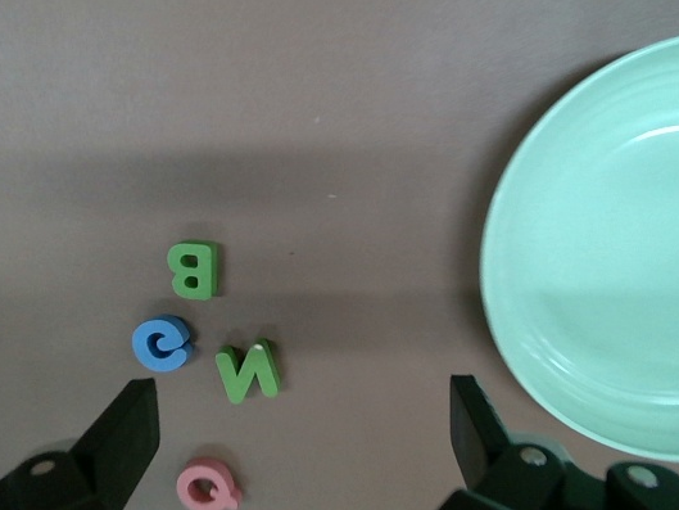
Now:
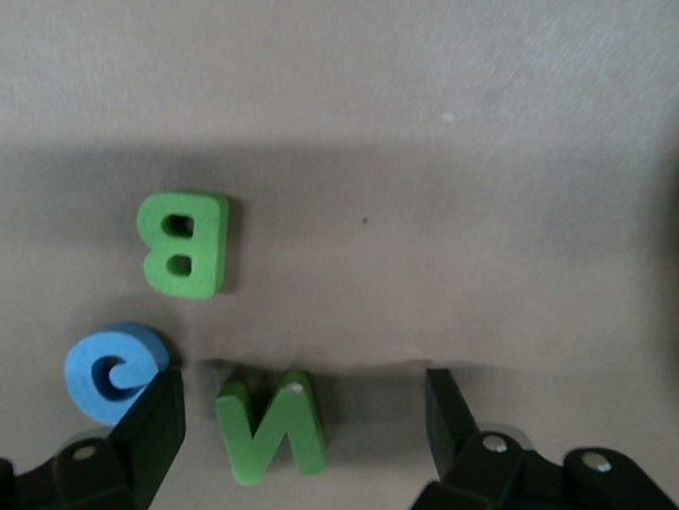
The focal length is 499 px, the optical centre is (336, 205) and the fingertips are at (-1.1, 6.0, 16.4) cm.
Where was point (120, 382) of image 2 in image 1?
[162, 347]
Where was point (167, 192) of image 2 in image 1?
[182, 243]
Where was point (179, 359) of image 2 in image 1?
[195, 333]
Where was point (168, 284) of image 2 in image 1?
[186, 292]
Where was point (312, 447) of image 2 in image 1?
[270, 380]
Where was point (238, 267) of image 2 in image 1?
[224, 281]
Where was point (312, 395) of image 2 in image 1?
[269, 350]
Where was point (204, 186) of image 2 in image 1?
[202, 238]
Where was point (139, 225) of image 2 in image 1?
[168, 261]
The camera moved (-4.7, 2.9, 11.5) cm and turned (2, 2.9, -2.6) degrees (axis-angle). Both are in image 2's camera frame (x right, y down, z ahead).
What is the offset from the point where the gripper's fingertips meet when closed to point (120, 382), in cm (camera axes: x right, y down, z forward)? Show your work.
Match in image 1: (162, 347)
Lens distortion: small
Without the rotation = (162, 347) rotated by (-2, -2.9, 2.6) degrees = (124, 360)
Parallax in y = 360 - 382 = -22 px
Pixels from centre = 360 - 205 = 155 px
Depth = (focal length * move down - pixels from centre * move ahead) / parallax = (499 * 2.9 - 155 * 11.5) / (-22) = (1447.1 - 1782.5) / (-22) = -335.4 / (-22) = 15.2 cm
Right of the camera = (x - centre x) * depth / focal length = (120 - 336) * 15.2 / 499 = -6.6 cm
Down from the camera = (y - centre y) * depth / focal length = (382 - 205) * 15.2 / 499 = 5.4 cm
Offset = (right, down, depth) - fingertips = (-6.6, 5.4, 15.2) - (-1.1, 6.0, 16.4) = (-5.5, -0.6, -1.2) cm
Between the fingers? no
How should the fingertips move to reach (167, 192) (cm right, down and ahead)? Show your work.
Match in image 1: (182, 243)
Lens distortion: small
Without the rotation = (182, 243) rotated by (-2, -2.9, 2.6) degrees = (151, 254)
Parallax in y = 254 - 192 = 62 px
Pixels from centre = 254 - 205 = 49 px
Depth = (focal length * move down - pixels from centre * move ahead) / parallax = (499 * 2.9 - 49 * 11.5) / 62 = (1447.1 - 563.5) / 62 = 883.6 / 62 = 14.3 cm
Right of the camera = (x - centre x) * depth / focal length = (167 - 336) * 14.3 / 499 = -4.8 cm
Down from the camera = (y - centre y) * depth / focal length = (192 - 205) * 14.3 / 499 = -0.4 cm
Offset = (right, down, depth) - fingertips = (-4.8, -0.4, 14.3) - (-1.1, 6.0, 16.4) = (-3.7, -6.4, -2.1) cm
Between the fingers? no
